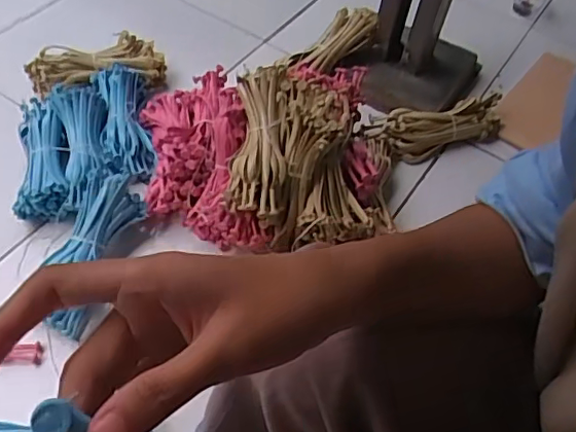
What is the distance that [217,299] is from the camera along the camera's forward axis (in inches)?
8.16

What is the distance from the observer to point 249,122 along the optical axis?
2.431 feet

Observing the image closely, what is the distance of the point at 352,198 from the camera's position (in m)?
0.76

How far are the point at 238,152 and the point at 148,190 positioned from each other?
175 millimetres

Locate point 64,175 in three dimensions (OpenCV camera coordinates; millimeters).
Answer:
(-313, -57, 804)

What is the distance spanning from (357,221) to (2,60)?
0.73 m

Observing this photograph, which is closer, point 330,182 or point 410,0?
point 330,182

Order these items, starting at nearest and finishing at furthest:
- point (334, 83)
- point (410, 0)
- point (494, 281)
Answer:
point (494, 281) → point (334, 83) → point (410, 0)

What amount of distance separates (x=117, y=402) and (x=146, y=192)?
0.66m

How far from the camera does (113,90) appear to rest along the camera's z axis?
880 mm

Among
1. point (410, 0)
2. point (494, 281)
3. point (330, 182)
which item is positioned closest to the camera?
point (494, 281)

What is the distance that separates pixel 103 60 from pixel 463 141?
1.969 ft

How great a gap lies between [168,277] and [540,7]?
1.14 metres

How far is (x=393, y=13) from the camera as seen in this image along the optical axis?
0.93 m

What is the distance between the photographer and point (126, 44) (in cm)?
94.5

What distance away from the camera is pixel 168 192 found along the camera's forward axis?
78.5 cm

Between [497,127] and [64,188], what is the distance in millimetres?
665

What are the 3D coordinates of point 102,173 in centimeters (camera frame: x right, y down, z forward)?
(-24.5, -5.6, 75.9)

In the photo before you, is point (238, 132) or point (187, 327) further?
point (238, 132)

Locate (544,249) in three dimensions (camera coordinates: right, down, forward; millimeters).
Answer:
(147, 19, 329)

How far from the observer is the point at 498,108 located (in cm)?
95.1

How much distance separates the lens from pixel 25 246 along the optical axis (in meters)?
0.78

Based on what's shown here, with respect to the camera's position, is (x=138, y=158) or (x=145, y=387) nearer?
(x=145, y=387)
